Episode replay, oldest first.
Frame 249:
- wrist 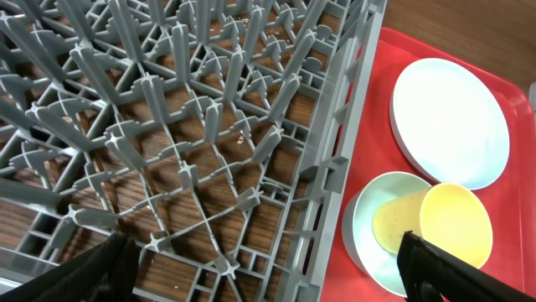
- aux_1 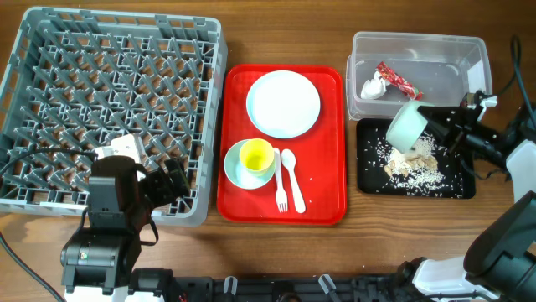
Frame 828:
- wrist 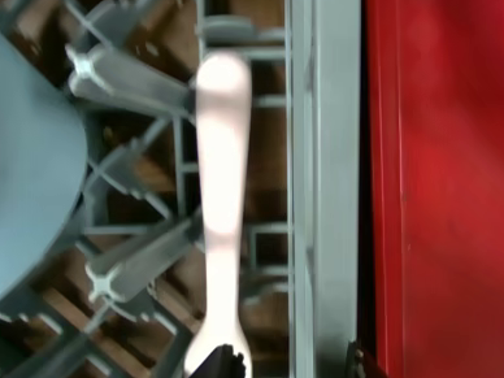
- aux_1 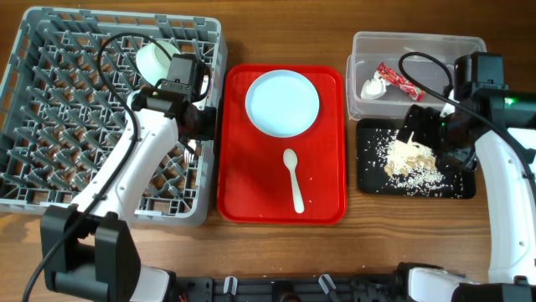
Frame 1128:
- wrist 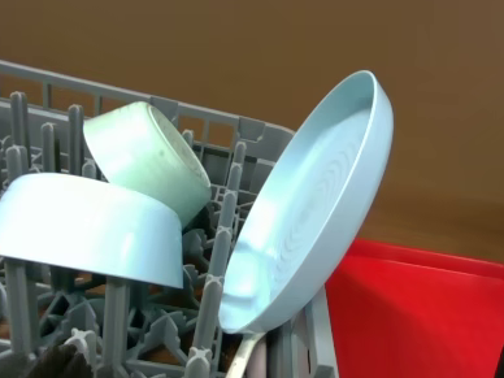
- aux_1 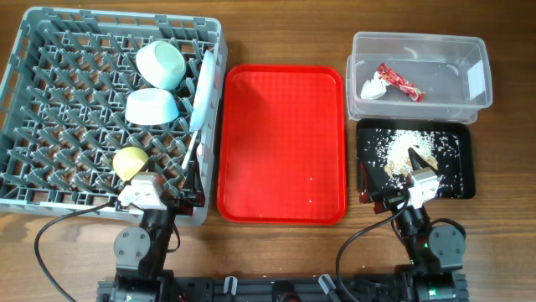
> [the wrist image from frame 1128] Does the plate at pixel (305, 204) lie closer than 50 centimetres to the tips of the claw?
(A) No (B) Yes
(B) Yes
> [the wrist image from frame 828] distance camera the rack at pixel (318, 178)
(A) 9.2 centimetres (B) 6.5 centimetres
(A) 9.2 centimetres
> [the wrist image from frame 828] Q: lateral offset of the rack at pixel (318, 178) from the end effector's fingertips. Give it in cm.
right: 0.7 centimetres
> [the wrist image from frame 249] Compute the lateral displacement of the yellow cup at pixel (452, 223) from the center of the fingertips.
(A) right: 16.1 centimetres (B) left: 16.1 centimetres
(A) right: 16.1 centimetres
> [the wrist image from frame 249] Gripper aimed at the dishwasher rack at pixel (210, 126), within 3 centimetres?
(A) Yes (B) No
(B) No
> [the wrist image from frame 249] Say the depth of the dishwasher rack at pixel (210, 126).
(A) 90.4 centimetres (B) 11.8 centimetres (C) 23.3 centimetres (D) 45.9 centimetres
(C) 23.3 centimetres
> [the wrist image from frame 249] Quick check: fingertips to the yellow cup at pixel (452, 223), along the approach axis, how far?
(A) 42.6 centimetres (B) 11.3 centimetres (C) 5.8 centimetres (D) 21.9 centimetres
(B) 11.3 centimetres
